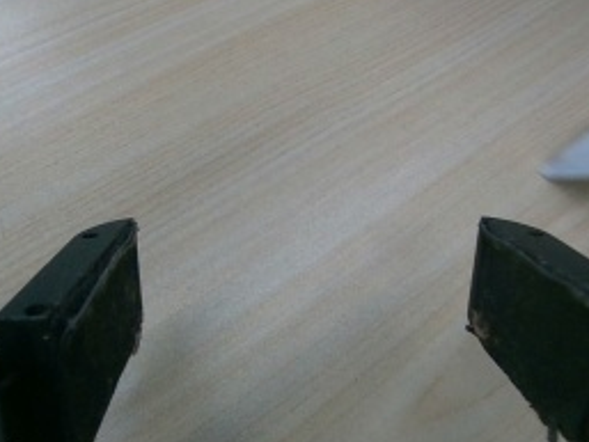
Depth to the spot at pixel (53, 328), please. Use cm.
Looks like 6.3 centimetres.

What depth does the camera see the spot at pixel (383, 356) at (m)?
0.122 metres or so.

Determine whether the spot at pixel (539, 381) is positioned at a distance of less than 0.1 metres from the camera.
Yep.

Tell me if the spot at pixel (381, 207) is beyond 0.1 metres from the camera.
Yep.

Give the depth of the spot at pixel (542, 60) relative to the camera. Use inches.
Somewhere near 6.9 inches.

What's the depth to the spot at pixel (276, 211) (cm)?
The depth is 13.9 centimetres.

